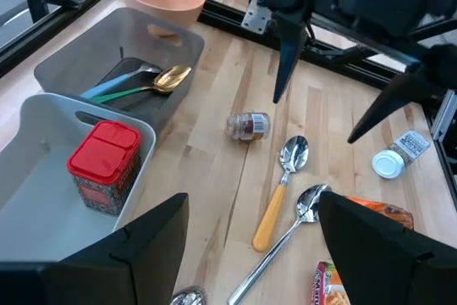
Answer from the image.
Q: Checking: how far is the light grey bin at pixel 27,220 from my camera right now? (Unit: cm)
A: 27.9 centimetres
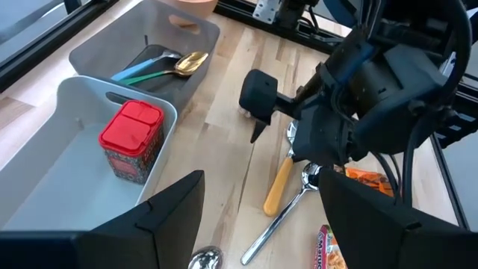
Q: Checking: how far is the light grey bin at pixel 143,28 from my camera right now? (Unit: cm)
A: 42.2 centimetres
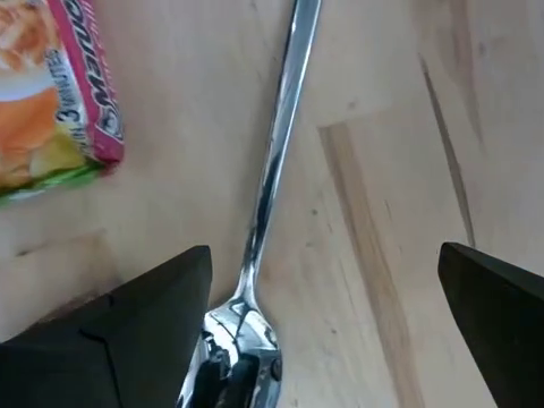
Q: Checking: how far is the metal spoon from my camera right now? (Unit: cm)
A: 12.3 centimetres
